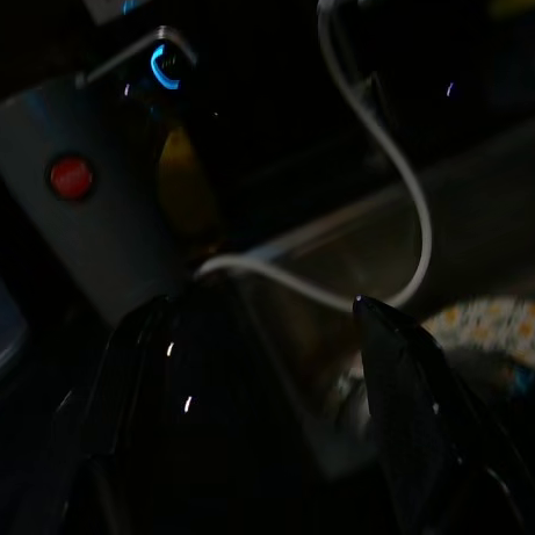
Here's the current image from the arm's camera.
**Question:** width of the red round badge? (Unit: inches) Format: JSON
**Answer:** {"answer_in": 1.5}

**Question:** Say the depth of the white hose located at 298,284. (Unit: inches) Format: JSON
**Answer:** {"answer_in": 21.4}

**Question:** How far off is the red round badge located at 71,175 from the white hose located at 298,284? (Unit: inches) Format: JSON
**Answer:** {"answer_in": 10.9}

